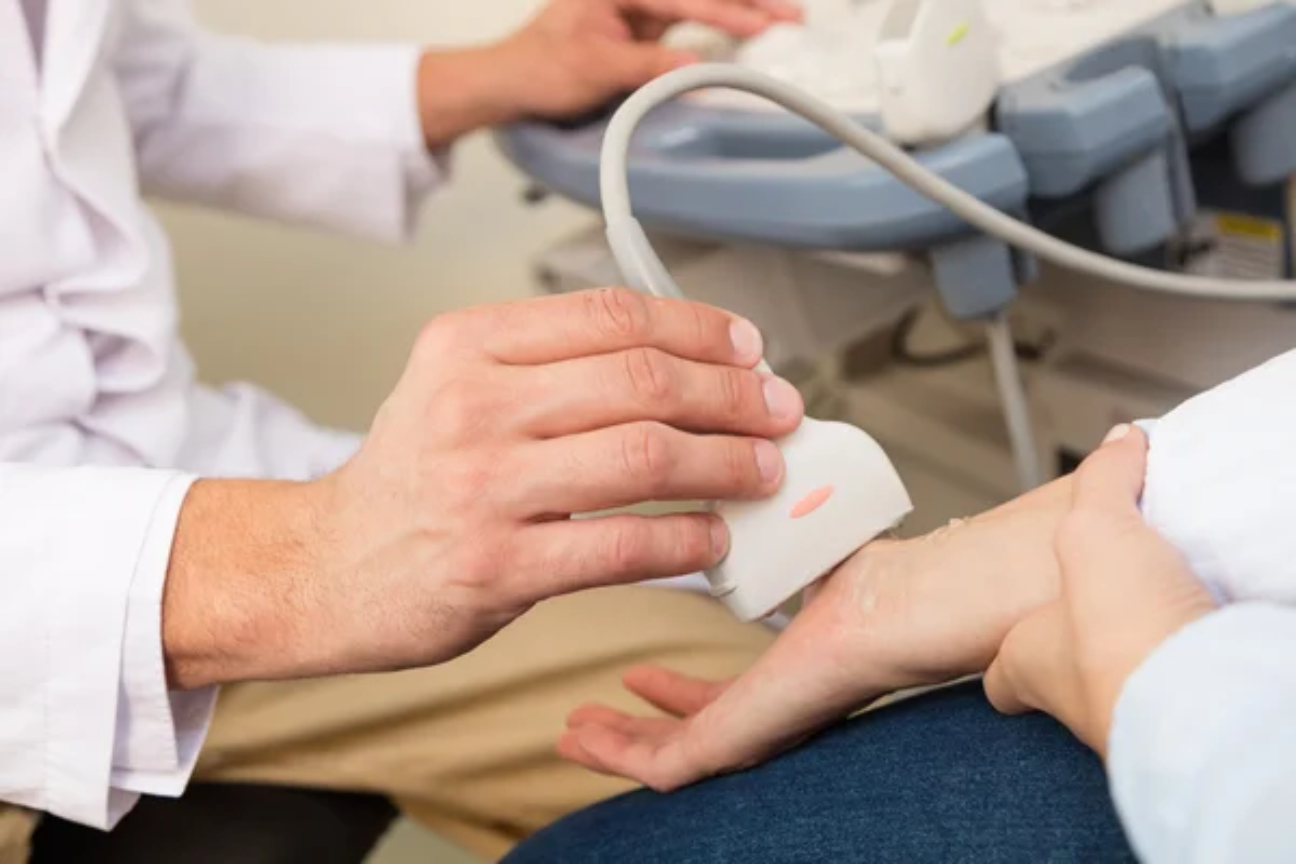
The z-distance from the camera to the white plastic casing seen at (808, 517) is 0.510m.
